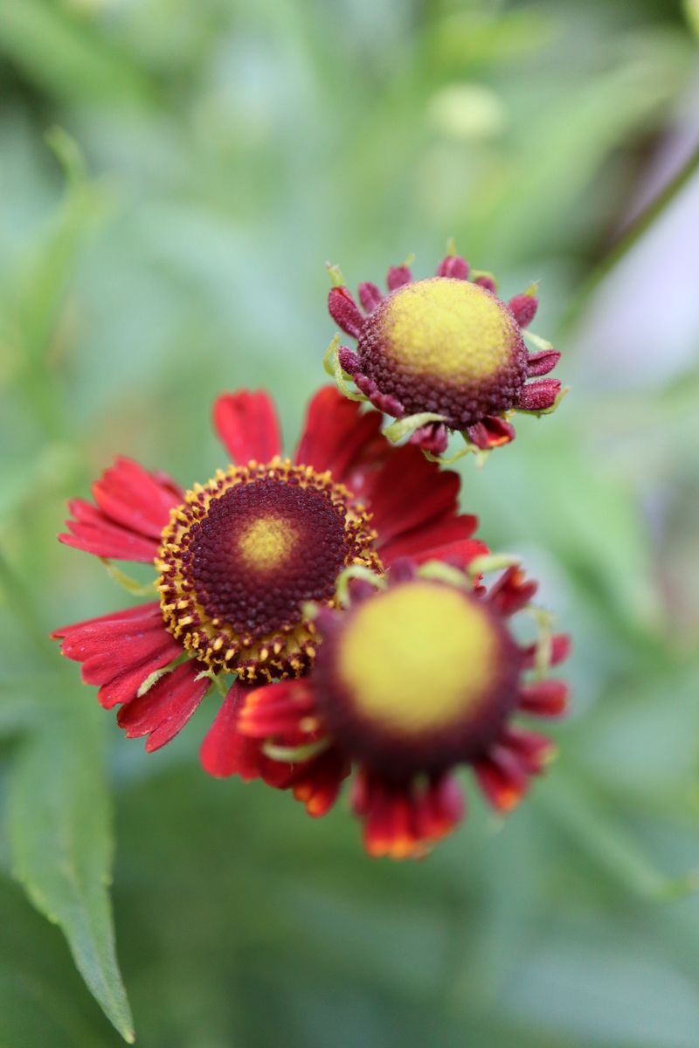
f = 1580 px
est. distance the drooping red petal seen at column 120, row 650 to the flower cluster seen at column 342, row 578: 1 inch
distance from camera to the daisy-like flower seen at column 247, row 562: 6 inches
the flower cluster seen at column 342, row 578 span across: 2 inches
